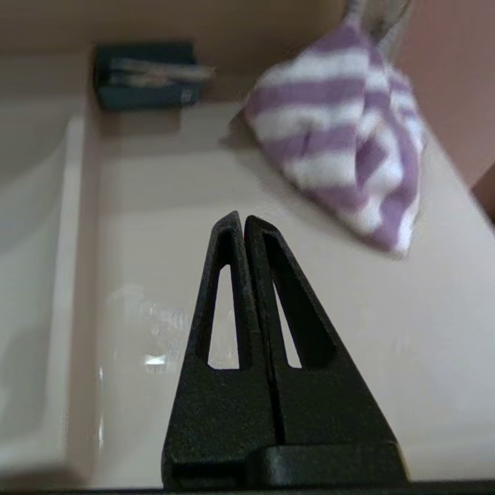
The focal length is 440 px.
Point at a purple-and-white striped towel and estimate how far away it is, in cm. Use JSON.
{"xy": [330, 111], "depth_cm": 38.2}
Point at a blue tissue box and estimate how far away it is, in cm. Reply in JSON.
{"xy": [171, 52], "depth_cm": 46.4}
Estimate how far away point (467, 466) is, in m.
0.29
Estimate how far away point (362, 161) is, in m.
0.39
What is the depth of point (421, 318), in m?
0.35
